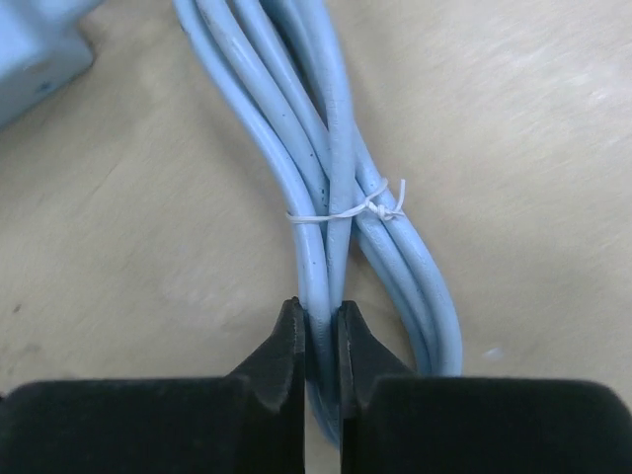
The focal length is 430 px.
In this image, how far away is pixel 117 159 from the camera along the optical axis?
160mm

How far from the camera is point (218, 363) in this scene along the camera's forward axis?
0.524ft

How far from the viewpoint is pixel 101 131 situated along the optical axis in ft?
0.525

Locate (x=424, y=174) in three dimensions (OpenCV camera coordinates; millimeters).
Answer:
(38, -22, 150)

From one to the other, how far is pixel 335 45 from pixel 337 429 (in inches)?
4.29

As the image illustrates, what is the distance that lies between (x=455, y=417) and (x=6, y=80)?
152 millimetres

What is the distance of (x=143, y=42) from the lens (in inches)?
6.21

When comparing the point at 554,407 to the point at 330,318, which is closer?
the point at 554,407

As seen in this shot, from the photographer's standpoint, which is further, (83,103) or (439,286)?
(83,103)

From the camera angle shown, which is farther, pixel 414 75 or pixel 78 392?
pixel 414 75

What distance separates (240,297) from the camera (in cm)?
15.8

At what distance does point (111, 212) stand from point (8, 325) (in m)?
0.061

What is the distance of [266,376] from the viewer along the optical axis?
8.4cm

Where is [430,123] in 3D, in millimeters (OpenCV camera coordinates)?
(40, -40, 149)

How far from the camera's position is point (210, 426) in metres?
0.032

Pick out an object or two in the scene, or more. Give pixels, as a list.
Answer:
- thin white tie (382, 211)

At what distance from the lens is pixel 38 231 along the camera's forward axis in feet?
0.539

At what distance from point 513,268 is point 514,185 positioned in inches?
1.15
